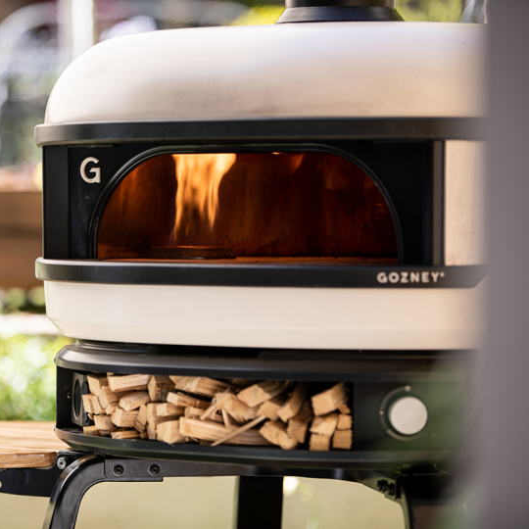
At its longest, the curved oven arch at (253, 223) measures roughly forty-four centimetres.
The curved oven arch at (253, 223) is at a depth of one hundred ninety-one centimetres.
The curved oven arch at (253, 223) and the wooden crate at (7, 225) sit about one hundred thirty-six centimetres from each other.
